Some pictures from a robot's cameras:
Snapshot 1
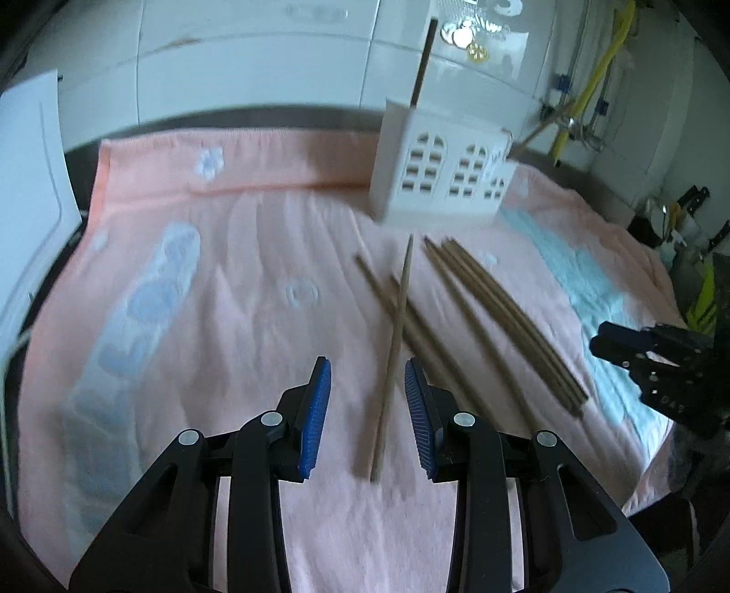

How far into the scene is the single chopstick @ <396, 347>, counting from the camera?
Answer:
8 inches, roughly.
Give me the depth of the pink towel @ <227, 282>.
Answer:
Roughly 9 inches from the viewpoint.
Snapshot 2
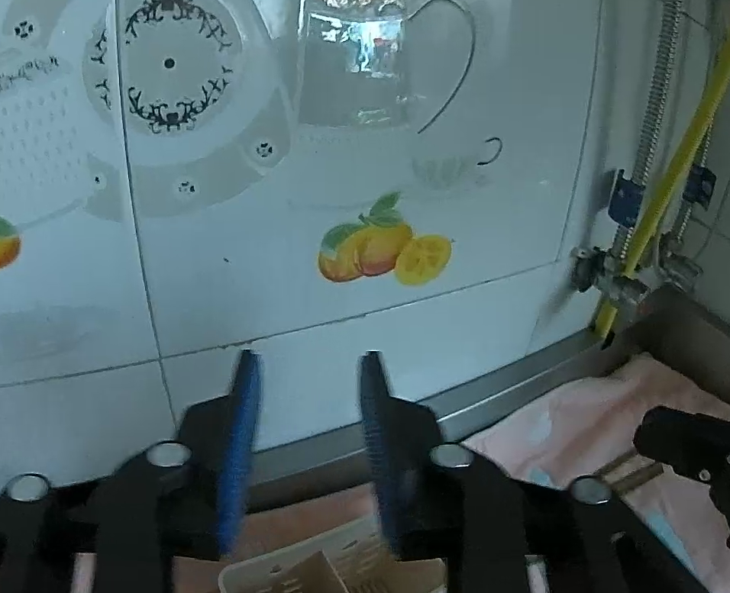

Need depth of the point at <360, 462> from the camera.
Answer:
Looks like 14 inches.
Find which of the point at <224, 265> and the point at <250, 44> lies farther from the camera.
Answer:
the point at <224, 265>
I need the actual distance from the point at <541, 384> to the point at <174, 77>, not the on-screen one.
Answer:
roughly 17 inches
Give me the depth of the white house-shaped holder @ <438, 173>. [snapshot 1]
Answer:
Maybe 11 inches.
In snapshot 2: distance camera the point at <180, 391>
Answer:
Close to 11 inches.
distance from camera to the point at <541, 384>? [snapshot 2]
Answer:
That's 18 inches.
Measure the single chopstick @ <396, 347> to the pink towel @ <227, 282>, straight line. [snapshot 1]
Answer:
It's about 6 inches.
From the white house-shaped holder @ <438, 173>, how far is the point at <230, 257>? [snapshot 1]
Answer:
They're about 9 inches apart.
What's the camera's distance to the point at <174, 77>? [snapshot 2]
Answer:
Approximately 7 inches.
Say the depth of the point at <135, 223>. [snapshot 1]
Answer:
I'd say 10 inches.
